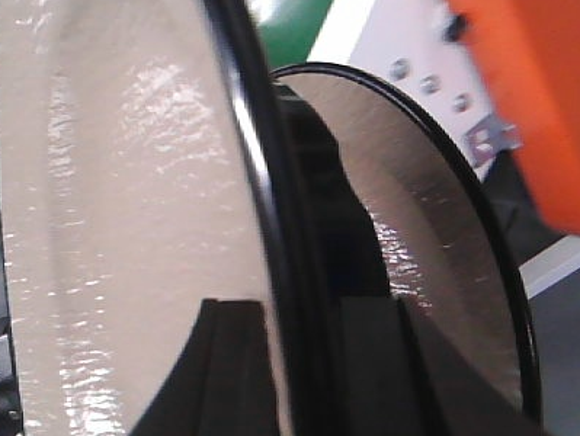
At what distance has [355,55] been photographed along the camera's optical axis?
0.634 m

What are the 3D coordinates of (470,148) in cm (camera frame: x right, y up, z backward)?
(17.8, 6.8, -70.1)

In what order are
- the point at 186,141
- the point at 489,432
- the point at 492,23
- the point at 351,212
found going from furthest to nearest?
the point at 492,23, the point at 186,141, the point at 351,212, the point at 489,432

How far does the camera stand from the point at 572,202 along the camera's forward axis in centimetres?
73.7

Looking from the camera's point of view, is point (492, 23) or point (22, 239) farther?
point (492, 23)

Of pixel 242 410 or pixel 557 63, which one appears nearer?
pixel 242 410

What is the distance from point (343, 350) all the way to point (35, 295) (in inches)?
6.95

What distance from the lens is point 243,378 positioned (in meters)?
0.090

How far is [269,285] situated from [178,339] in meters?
0.096

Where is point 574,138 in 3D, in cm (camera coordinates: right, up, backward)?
(27.5, 7.7, -68.5)

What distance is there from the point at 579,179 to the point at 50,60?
61.4cm

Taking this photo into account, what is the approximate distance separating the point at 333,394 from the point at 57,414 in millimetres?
173

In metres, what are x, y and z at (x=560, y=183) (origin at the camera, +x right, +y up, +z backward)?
(0.277, 0.035, -0.730)

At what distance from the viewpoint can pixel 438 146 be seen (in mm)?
255

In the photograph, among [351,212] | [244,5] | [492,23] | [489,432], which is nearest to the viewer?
[489,432]

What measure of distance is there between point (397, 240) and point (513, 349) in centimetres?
5.4

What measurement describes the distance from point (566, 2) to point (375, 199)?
503 millimetres

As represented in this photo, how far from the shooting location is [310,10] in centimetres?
94.7

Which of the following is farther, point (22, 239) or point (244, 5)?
point (22, 239)

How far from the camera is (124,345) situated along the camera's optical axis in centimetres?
22.1

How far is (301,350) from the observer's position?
0.096m

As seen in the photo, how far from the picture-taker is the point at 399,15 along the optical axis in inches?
25.61

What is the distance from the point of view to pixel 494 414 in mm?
82
